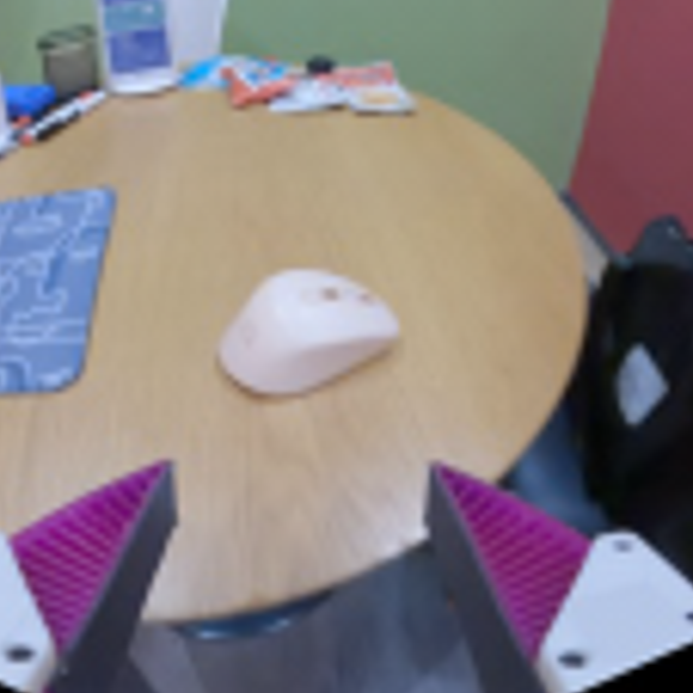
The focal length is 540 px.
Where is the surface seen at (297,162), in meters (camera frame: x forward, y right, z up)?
(0.527, -0.049, 0.188)

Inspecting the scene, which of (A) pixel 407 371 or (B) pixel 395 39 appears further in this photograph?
(B) pixel 395 39

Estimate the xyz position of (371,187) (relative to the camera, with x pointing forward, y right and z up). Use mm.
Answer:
(500, 25, 152)

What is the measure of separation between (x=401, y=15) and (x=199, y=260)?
1282 mm

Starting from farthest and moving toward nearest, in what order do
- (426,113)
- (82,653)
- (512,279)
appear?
(426,113) → (512,279) → (82,653)

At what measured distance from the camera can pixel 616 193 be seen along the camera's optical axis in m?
1.590

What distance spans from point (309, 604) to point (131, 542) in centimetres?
92.3

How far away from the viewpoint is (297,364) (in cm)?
31.5

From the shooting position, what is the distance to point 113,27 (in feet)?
1.902

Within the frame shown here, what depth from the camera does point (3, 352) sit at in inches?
12.67

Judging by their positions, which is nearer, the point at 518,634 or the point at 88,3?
the point at 518,634

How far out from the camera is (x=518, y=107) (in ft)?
5.176

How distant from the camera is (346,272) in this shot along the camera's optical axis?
0.410 metres

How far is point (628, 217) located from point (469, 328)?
1505 millimetres

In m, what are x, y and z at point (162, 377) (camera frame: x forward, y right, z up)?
(0.329, -0.116, -0.022)

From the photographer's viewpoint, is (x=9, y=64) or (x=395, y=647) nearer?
(x=395, y=647)

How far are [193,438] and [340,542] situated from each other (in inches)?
4.09

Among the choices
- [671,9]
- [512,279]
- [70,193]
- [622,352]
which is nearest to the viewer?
[512,279]

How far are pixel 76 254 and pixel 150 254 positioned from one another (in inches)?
2.54

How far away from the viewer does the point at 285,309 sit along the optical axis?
1.022ft

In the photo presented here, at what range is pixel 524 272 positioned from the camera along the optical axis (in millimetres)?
423

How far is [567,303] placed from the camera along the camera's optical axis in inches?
15.80

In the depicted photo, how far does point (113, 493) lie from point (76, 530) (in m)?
0.020
